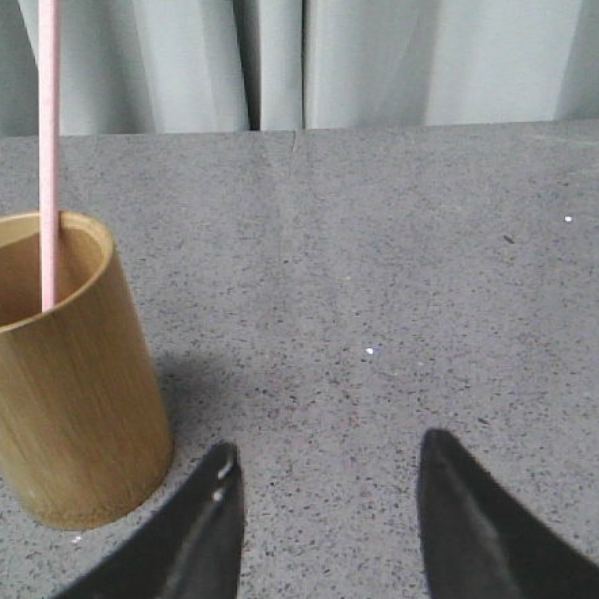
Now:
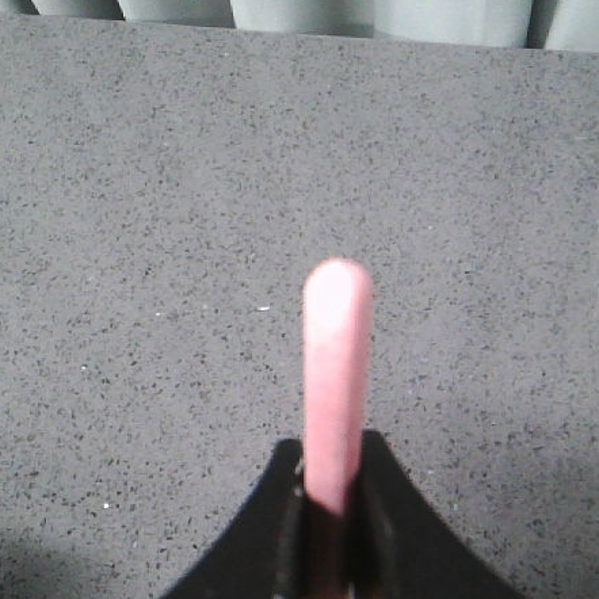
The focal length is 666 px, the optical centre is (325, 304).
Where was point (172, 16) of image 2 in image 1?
[5, 130]
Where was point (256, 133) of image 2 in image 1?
[67, 178]
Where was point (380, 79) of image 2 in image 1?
[153, 147]
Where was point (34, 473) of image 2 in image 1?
out of view
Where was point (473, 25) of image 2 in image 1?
[210, 115]
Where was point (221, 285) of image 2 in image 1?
hidden
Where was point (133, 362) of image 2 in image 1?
out of view
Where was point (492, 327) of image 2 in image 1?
[220, 245]
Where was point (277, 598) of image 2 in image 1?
on the gripper
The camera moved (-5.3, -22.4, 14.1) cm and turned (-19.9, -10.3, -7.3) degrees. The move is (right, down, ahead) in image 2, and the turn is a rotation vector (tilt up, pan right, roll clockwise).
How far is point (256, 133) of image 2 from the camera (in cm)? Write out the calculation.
Match in image 1: (67, 178)
Lens distortion: small
With the camera's turn undone = (67, 178) rotated by (19.9, 10.3, 7.3) degrees = (206, -104)
Shift in y = -104 − 133 = -237 px
Pixels from centre = -104 − 304 = -408 px
Depth = (focal length × move down − pixels from centre × move ahead) / shift = (666 × (-22.4) − (-408) × 14.1) / (-237) = (-14918.4 − (-5752.8)) / (-237) = -9165.6 / (-237) = 38.7 cm
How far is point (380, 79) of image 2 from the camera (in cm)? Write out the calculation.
Match in image 1: (153, 147)
Lens distortion: small
With the camera's turn undone = (153, 147) rotated by (19.9, 10.3, 7.3) degrees = (300, -139)
Shift in y = -139 − 79 = -218 px
Pixels from centre = -139 − 304 = -443 px
Depth = (focal length × move down − pixels from centre × move ahead) / shift = (666 × (-22.4) − (-443) × 14.1) / (-218) = (-14918.4 − (-6246.3)) / (-218) = -8672.1 / (-218) = 39.8 cm
